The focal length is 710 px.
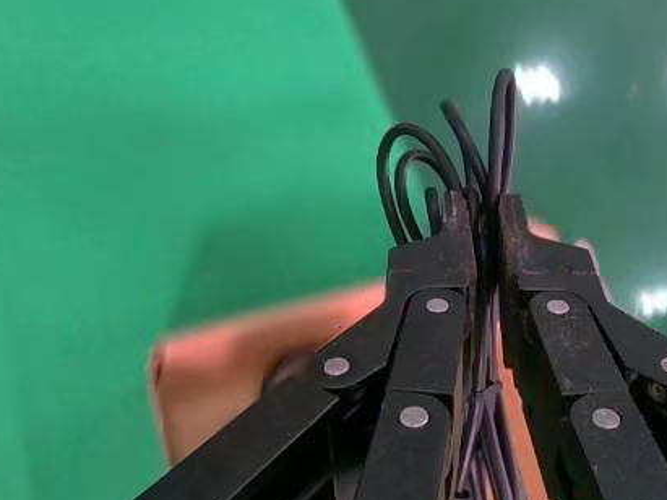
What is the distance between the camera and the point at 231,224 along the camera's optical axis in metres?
0.44

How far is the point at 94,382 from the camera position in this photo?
0.37 m

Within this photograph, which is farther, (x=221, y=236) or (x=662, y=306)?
(x=662, y=306)

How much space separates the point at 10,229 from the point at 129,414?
11.8cm

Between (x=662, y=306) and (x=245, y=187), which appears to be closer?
(x=245, y=187)

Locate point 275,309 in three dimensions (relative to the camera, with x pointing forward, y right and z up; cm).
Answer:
(42.4, -3.2, -3.4)

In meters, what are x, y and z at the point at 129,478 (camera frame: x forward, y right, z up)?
(0.357, -0.094, -0.107)

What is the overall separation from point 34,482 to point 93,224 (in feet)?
0.45

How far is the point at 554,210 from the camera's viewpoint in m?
0.57

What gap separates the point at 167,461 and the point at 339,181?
0.21 m

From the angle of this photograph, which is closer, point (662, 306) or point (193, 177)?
point (193, 177)

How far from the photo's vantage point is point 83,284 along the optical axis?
0.40 m

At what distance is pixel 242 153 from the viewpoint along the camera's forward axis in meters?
0.47

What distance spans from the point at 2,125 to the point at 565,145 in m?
0.44

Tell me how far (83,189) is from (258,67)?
158mm

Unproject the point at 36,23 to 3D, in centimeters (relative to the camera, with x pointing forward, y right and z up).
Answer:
(47.1, -18.6, 14.5)

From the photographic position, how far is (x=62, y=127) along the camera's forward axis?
1.441 ft

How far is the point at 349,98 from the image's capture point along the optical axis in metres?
0.53

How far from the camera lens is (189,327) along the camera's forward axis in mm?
403

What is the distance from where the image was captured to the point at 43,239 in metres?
0.40

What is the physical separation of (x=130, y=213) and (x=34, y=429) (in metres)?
0.13
